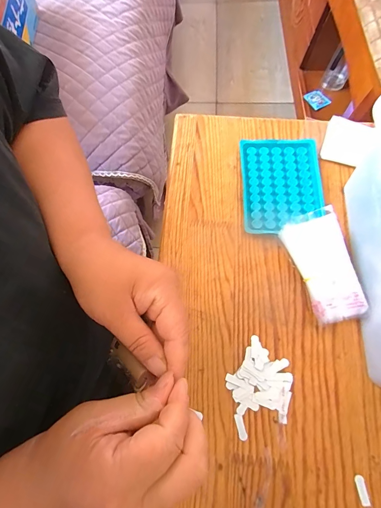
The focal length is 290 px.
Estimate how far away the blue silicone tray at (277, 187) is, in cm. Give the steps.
Edges: (277, 139), (277, 234)
Physical span ≈ 11.6 cm
Span in the image = 234 - 139 = 95 px
Depth = focal length · physical span / span in the image = 290 · 11.6 / 95 = 35.4 cm
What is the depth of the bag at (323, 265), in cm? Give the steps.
Edges: (302, 215), (344, 320)
Physical span ≈ 12.2 cm
Span in the image = √((344 - 302)² + (320 - 215)²) = 113 px
Depth = focal length · physical span / span in the image = 290 · 12.2 / 113 = 31.3 cm
